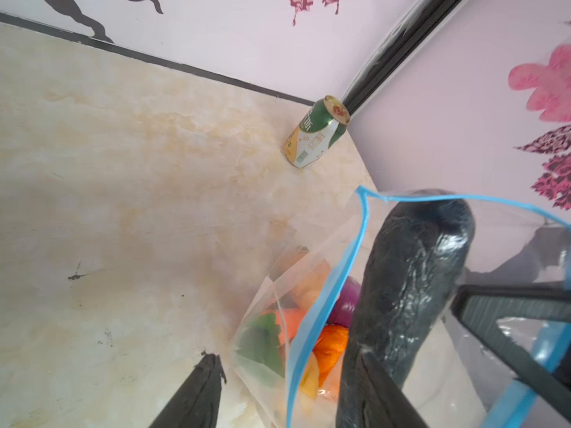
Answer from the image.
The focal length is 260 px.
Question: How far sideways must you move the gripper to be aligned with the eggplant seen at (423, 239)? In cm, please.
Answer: right by 6.2 centimeters

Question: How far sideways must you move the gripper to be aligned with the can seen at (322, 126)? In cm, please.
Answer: right by 6.2 centimeters

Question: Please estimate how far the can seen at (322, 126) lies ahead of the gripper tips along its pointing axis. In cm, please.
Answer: about 36.4 centimeters

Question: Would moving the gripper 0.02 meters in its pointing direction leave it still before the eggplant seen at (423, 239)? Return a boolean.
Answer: true

